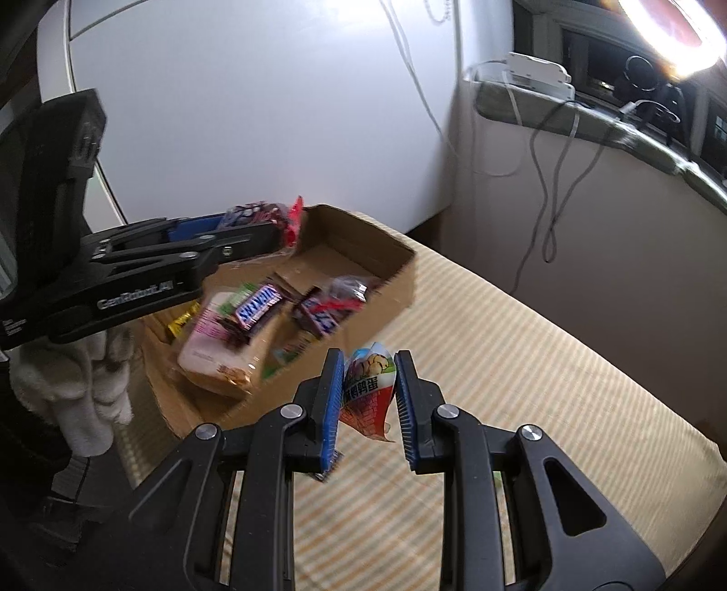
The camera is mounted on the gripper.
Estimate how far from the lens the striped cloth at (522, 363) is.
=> 224 mm
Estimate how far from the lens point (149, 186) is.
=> 226 mm
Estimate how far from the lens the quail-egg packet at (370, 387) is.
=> 107 mm
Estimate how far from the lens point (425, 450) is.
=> 67 mm
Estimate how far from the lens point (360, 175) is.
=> 435 mm
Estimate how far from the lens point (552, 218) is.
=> 459 mm
